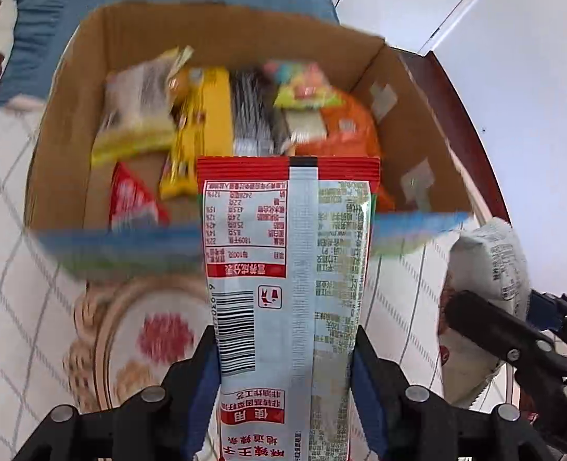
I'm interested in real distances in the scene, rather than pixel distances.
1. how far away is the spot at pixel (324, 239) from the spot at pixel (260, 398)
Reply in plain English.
The segment joining the spot at pixel (260, 398) and the spot at pixel (324, 239) has a length of 2.2 inches.
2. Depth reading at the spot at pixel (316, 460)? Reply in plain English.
In this image, the depth of the spot at pixel (316, 460) is roughly 3.9 inches.
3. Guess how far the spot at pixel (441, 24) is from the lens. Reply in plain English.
The z-distance from the camera to the spot at pixel (441, 24) is 62.0 inches.
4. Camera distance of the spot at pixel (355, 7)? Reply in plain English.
Looking through the camera, the spot at pixel (355, 7) is about 57.3 inches away.
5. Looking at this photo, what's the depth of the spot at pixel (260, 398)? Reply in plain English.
In camera coordinates, the spot at pixel (260, 398) has a depth of 3.7 inches.
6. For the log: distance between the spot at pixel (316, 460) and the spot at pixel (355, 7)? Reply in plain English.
The distance separating the spot at pixel (316, 460) and the spot at pixel (355, 7) is roughly 77.0 inches.
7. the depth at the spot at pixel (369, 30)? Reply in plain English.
The depth of the spot at pixel (369, 30) is 64.9 inches.
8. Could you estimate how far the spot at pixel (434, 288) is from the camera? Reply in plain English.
The camera is separated from the spot at pixel (434, 288) by 14.5 inches.
